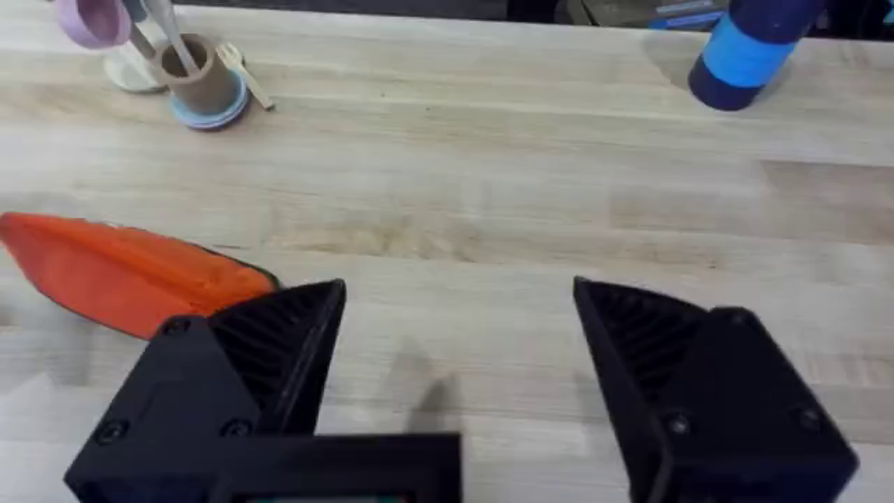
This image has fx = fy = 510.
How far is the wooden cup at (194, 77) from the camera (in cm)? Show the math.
Real size ≈ 5.6 cm
Opposite edges: (173, 92), (220, 60)
Apparent size = √((220 − 173)² + (92 − 60)²) = 57 px
Depth = focal length × real size / apparent size = 510 × 5.6 / 57 = 50.1 cm
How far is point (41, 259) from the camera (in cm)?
40.2
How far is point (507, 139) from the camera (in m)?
0.54
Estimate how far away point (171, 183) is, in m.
0.52
